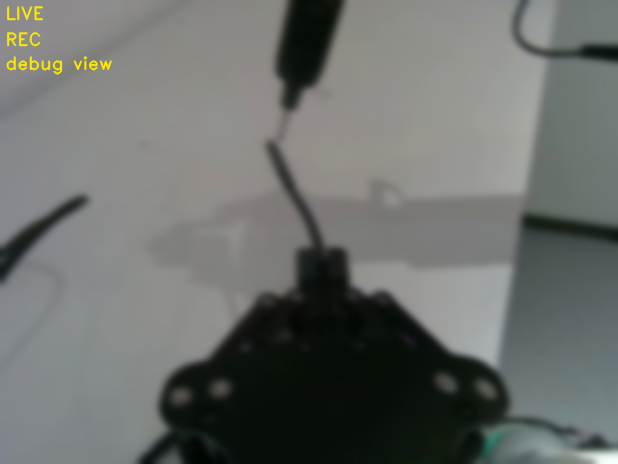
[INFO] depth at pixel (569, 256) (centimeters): 110.9
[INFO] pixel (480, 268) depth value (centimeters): 29.0
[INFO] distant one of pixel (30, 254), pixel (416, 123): pixel (416, 123)
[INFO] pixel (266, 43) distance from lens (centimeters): 54.1
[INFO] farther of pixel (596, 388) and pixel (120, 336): pixel (596, 388)
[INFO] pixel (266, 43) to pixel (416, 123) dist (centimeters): 26.7
